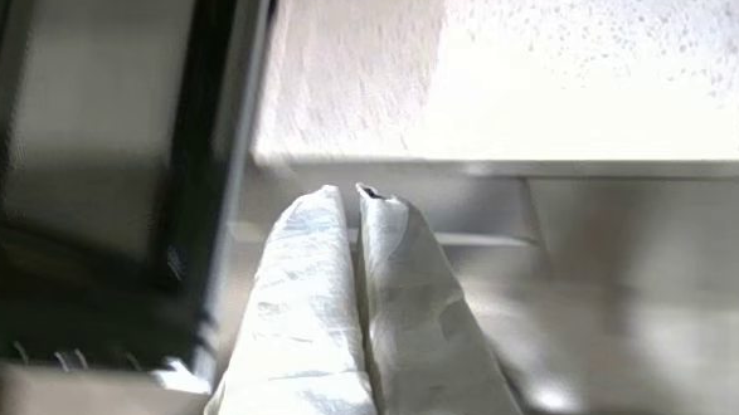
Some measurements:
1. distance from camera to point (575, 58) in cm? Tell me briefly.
Roughly 51.6 centimeters from the viewpoint.
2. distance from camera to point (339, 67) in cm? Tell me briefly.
About 55.9 centimeters.
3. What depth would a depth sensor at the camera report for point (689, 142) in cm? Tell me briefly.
The camera is 49.0 centimeters from point (689, 142).
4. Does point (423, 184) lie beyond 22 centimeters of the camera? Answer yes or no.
Yes.
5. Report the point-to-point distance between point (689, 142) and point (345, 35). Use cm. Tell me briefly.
About 22.6 centimeters, straight-line.
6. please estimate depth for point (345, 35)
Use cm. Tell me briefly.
56.2 centimeters or so.
